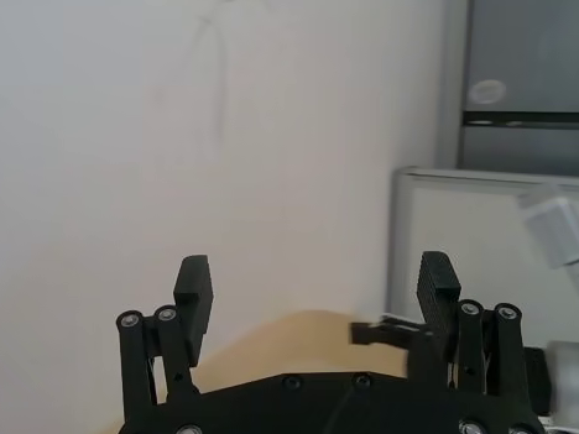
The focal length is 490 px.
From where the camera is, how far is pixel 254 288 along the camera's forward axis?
1.798 ft

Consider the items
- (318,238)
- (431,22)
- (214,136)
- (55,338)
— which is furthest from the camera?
(431,22)

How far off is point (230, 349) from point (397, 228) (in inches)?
15.98

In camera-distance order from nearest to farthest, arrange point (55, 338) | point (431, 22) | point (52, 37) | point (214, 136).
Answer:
point (52, 37) < point (55, 338) < point (214, 136) < point (431, 22)

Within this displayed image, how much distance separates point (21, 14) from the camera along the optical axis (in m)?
0.280

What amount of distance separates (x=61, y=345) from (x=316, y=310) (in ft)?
1.225

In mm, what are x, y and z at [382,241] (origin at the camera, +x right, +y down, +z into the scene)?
(162, 43, 843)

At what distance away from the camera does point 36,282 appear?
1.111ft

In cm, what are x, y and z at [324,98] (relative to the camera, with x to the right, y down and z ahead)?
(4.2, -14.0, 57.6)

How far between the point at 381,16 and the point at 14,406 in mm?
618

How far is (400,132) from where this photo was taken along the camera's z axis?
0.814 meters

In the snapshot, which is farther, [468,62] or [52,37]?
[468,62]

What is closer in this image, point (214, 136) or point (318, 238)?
point (214, 136)

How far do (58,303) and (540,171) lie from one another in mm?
912

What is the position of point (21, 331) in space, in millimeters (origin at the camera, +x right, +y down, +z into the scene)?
(-184, 79, 334)

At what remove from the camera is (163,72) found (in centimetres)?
37.1

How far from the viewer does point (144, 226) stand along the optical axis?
0.396 metres

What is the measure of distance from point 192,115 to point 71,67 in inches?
4.37

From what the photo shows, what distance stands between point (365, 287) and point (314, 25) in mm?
448

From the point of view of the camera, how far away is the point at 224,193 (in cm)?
46.1

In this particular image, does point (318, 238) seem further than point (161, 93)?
Yes

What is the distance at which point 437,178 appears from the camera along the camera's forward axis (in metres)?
0.792

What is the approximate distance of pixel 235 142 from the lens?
0.458m
